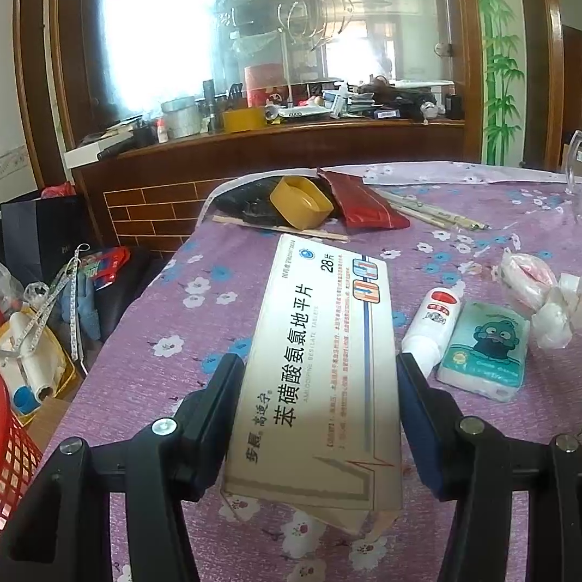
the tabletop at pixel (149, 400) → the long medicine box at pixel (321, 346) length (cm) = 16.0
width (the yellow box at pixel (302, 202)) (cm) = 7.3
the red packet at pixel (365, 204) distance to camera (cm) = 40.7
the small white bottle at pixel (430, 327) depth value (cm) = 20.8
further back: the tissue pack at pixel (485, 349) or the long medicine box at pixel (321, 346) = tissue pack
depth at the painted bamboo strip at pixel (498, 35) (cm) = 67.5
